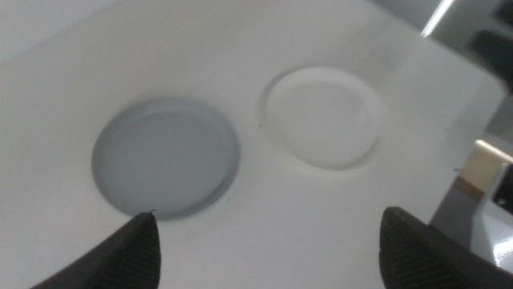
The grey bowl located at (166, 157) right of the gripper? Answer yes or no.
no
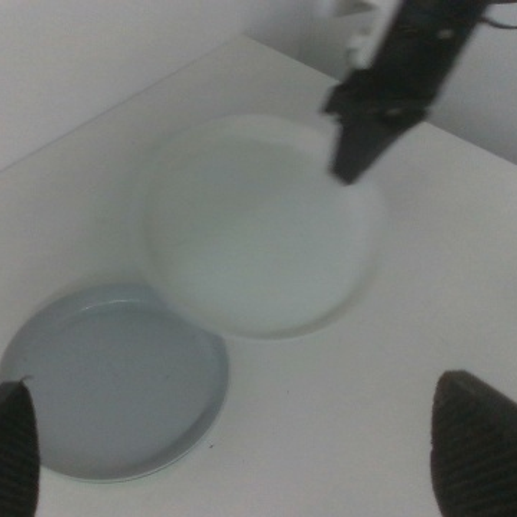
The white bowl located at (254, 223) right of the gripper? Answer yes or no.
yes
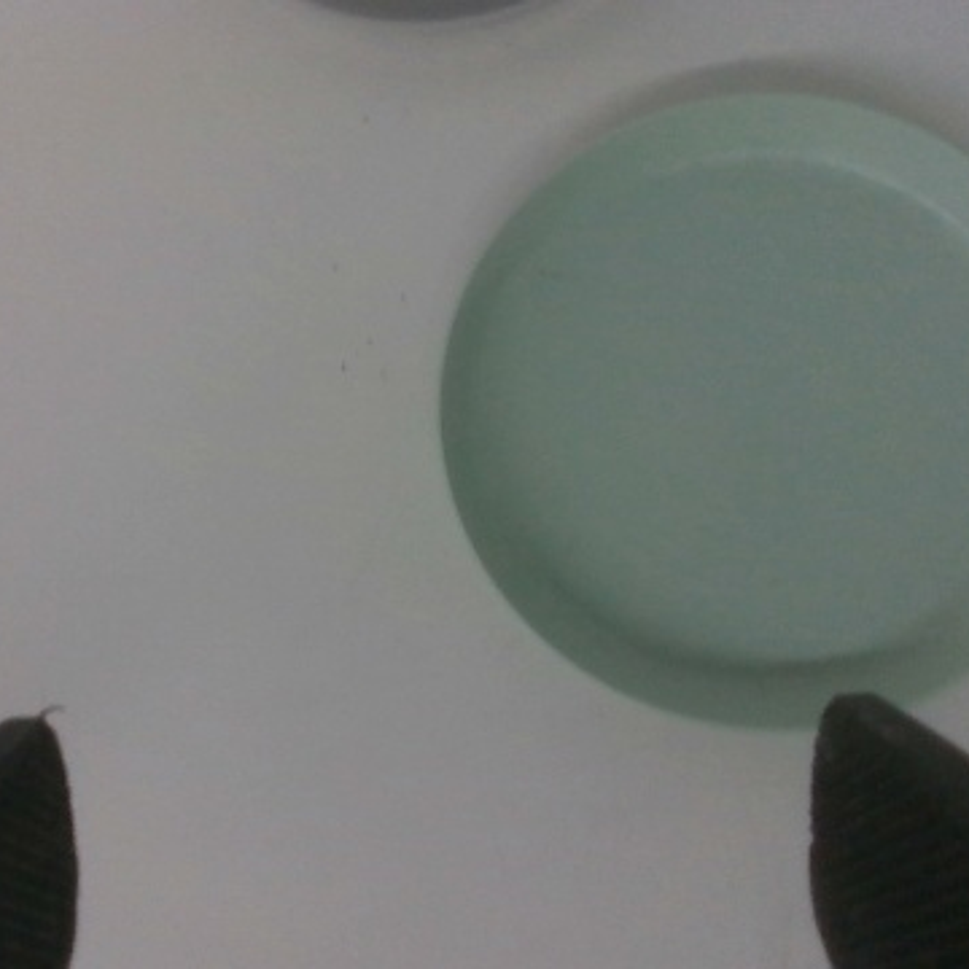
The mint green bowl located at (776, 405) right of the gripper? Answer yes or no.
yes
